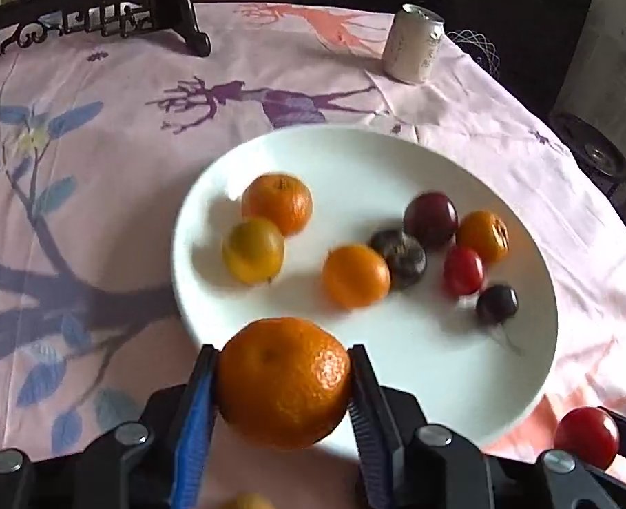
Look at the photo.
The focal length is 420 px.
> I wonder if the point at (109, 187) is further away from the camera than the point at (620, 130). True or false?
false
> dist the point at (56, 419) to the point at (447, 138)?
around 16.0 in
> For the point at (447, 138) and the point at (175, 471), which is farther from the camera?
the point at (447, 138)
